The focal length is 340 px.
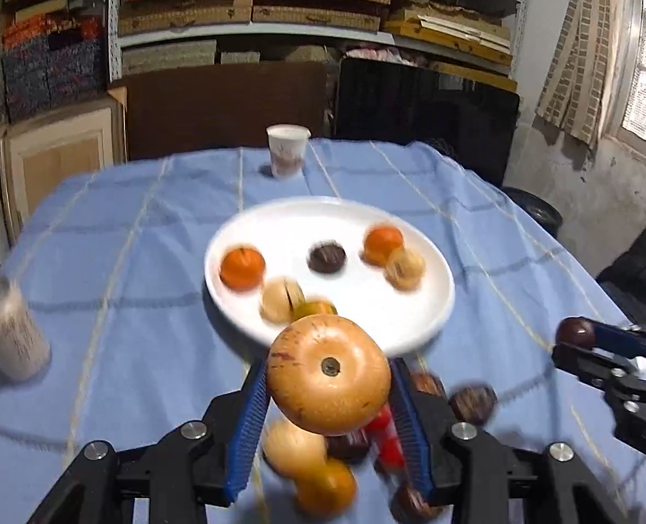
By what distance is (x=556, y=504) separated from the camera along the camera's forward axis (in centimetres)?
4.2

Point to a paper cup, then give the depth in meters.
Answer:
(286, 150), 0.542 meters

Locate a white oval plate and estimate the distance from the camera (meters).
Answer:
(409,307), 0.337 meters

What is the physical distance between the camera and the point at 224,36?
44.12 inches

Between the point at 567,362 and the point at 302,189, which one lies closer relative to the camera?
the point at 567,362

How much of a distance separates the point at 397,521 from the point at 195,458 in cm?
18.8

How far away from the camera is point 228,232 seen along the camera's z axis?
368 millimetres

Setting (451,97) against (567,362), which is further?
(451,97)

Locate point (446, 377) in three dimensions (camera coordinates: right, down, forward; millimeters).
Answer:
(113, 104, 279)

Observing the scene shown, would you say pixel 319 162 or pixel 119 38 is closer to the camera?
pixel 319 162

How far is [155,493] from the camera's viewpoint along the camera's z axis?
4.9 cm

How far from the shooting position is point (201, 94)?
1163 mm

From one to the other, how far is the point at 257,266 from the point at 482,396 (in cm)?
23.7

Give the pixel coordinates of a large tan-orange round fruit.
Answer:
(329,374)

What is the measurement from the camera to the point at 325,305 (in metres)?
0.28

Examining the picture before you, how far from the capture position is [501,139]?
1.54 meters

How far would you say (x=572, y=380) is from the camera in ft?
0.89

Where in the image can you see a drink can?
[9,329]

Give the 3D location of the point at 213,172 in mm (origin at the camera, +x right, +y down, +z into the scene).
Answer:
(-201, -168, 584)

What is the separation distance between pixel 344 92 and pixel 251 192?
3.096ft

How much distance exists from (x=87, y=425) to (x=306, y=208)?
0.35 m
